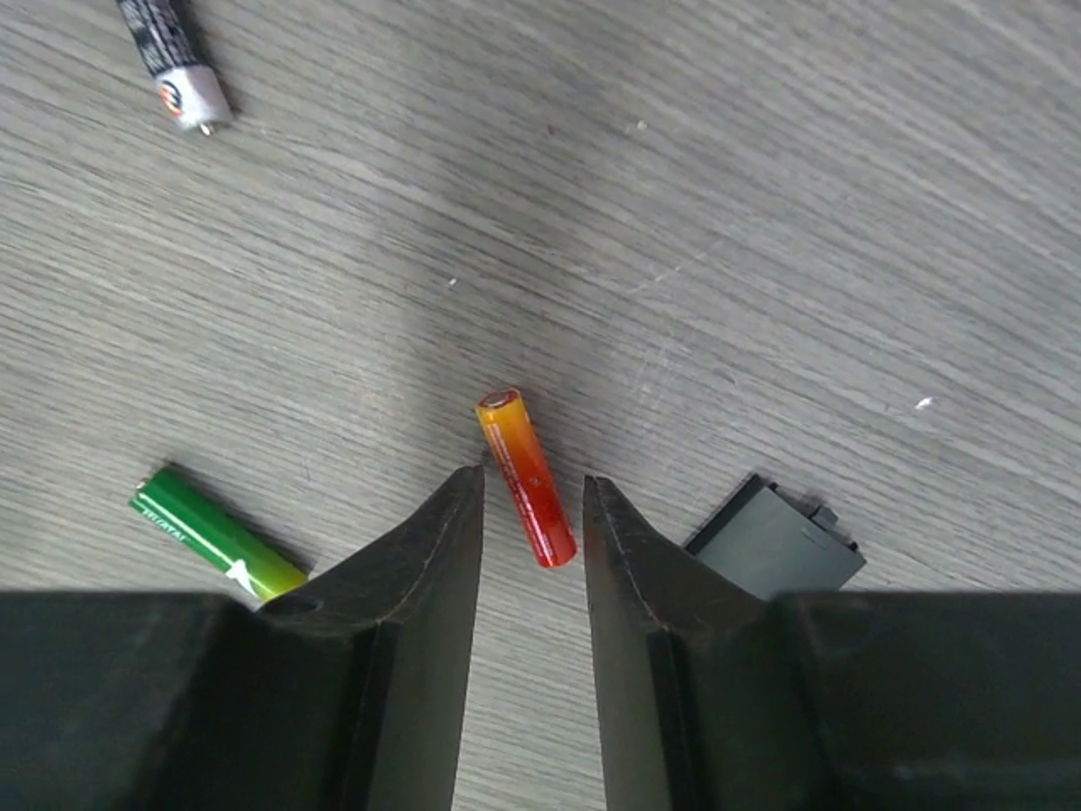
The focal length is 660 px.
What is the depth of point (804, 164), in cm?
13.3
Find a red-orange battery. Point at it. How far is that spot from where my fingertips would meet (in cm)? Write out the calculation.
Where the fingertips would meet: at (530, 484), depth ≈ 14.9 cm
Red-orange battery: at (500, 413), depth ≈ 14.0 cm
Forward = object depth - fingertip depth = 14.0 - 14.9 = -0.9 cm
Right of the fingertips ≈ -0.6 cm
Down from the fingertips ≈ -1.6 cm
Distance = sqrt(forward^2 + right^2 + down^2) = sqrt((-0.9)^2 + (-0.6)^2 + (-1.6)^2) = 1.9 cm
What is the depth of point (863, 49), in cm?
12.6
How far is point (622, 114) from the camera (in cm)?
12.8
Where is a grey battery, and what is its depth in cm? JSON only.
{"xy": [166, 41], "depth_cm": 11.2}
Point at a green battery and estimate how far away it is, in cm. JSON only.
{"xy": [166, 499], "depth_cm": 14.4}
